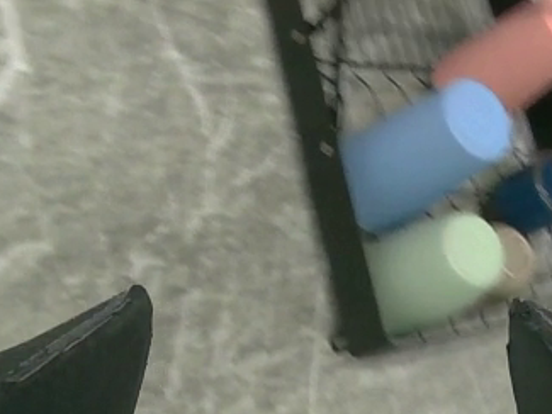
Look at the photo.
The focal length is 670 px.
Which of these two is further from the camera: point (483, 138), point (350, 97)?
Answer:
Point (350, 97)
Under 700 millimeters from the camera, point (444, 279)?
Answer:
Yes
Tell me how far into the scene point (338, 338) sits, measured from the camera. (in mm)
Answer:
511 millimeters
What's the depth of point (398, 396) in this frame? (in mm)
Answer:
519 millimeters
